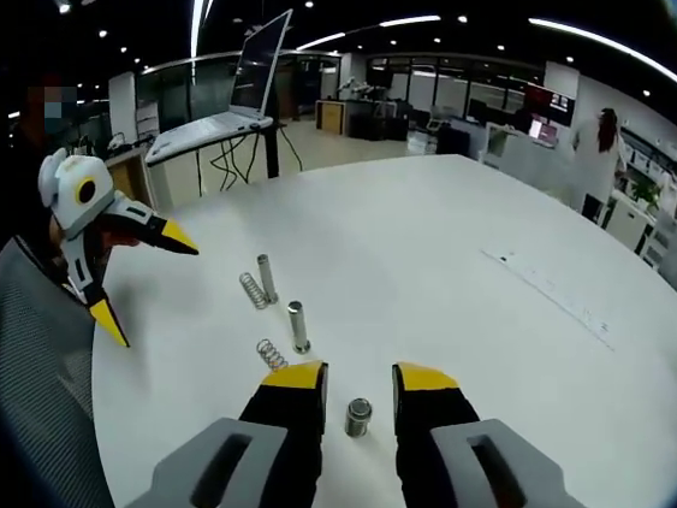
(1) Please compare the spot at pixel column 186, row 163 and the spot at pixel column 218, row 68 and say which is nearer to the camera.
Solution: The spot at pixel column 186, row 163.
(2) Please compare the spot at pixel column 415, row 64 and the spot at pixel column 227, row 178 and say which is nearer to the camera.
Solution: The spot at pixel column 227, row 178.
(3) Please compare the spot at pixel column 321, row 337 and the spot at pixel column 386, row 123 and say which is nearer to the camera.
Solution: The spot at pixel column 321, row 337.
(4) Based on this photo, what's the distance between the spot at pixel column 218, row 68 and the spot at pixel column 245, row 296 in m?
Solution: Approx. 6.16 meters.
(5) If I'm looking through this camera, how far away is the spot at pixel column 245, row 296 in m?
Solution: Approx. 0.28 meters.
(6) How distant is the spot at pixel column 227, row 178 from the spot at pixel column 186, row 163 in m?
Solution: Approx. 1.43 meters.
